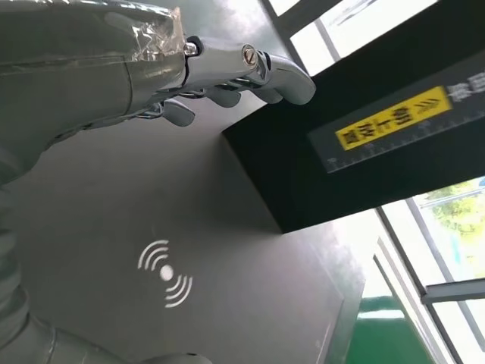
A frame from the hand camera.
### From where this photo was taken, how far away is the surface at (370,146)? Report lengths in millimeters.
It's 305 millimeters away.

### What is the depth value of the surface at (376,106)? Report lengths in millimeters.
About 288 millimeters.

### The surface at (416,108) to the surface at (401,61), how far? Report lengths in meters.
approx 0.040 meters

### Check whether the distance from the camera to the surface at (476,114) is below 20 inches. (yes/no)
yes

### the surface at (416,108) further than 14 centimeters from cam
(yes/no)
yes

